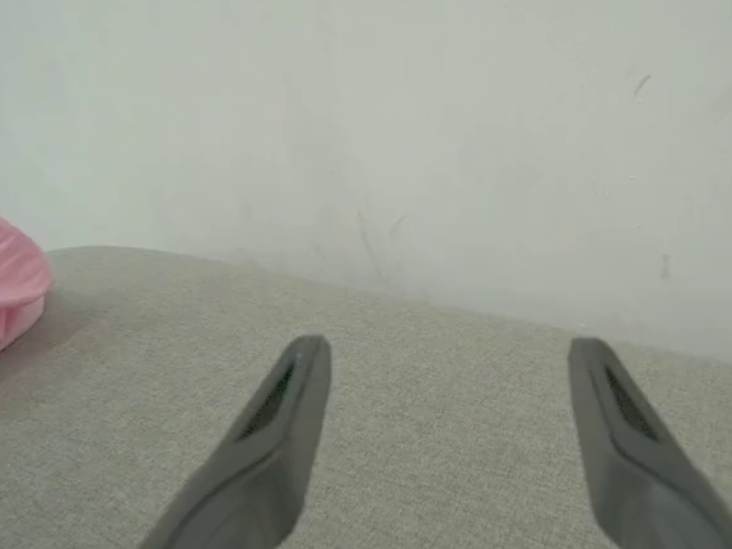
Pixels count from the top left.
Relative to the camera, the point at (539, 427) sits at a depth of 0.28m.
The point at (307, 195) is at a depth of 0.60m.
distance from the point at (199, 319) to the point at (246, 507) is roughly 0.34m
